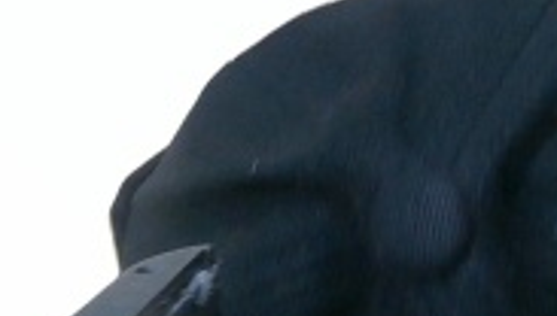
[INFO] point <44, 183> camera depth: 27.4cm.
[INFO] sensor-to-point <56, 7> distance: 30.1cm.
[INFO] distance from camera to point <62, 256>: 26.0cm.
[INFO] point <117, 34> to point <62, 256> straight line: 8.9cm.
